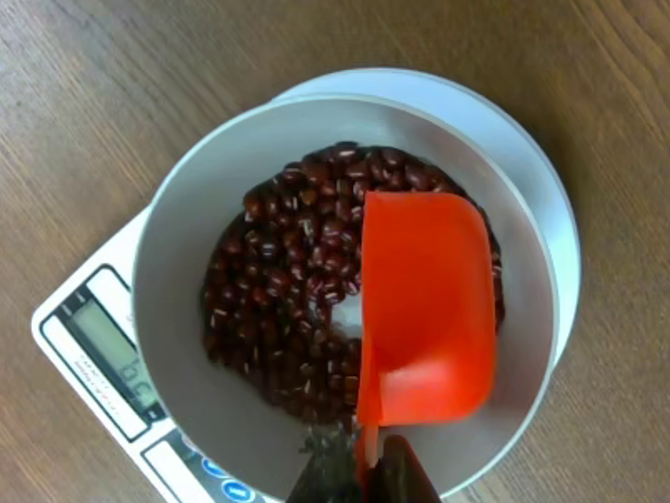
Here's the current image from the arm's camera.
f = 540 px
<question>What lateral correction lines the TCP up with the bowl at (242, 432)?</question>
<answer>43 millimetres to the left</answer>
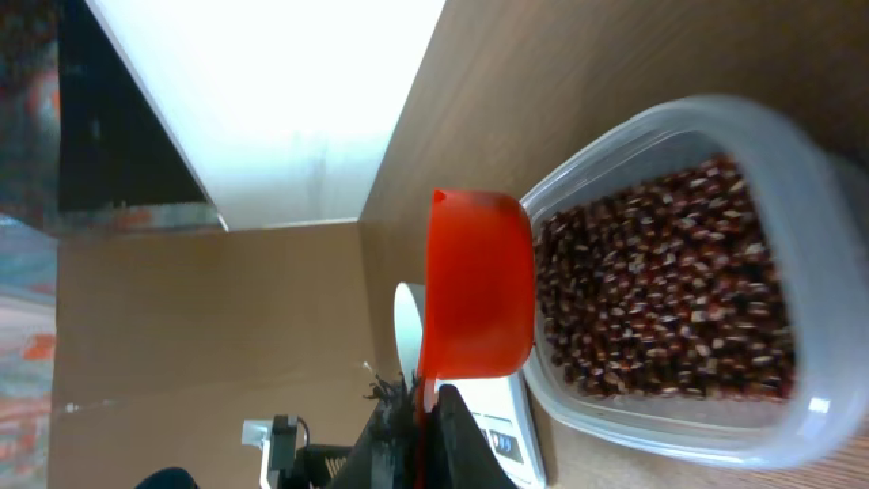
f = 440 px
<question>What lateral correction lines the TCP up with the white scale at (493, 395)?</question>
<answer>58 millimetres to the right</answer>
